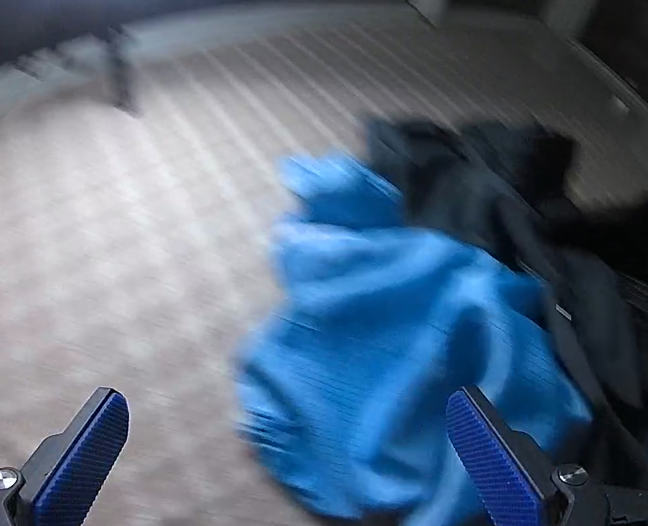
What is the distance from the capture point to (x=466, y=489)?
23.6 cm

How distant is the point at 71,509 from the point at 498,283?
27.0 cm

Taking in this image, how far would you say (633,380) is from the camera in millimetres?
235

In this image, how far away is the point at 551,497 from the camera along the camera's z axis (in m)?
0.061

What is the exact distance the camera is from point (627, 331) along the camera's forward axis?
260 millimetres

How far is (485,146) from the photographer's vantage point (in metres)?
0.397

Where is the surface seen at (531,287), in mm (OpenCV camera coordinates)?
(153, 17, 274)

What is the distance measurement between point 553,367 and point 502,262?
92 millimetres

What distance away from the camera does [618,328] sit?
26.3cm

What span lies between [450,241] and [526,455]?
23.8cm

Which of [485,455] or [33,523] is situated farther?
[485,455]

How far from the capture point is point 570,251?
33.9 centimetres

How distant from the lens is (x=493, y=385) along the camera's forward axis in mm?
242

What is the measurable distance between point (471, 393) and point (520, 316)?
18.5 cm

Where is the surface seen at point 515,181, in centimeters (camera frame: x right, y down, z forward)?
(19.1, -8.1, 37.0)

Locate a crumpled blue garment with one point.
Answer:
(395,327)
